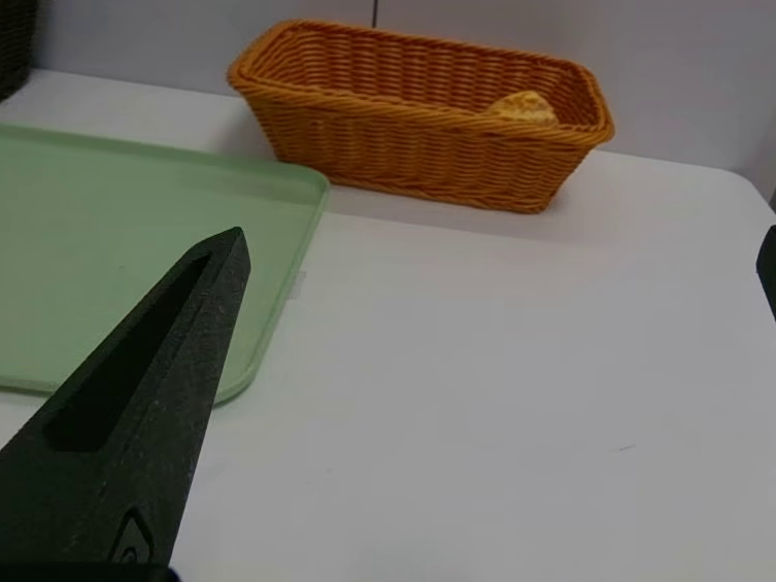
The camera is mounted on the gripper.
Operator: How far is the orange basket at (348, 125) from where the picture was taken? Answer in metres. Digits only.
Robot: 0.492
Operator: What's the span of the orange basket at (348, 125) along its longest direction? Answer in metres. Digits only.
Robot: 0.261
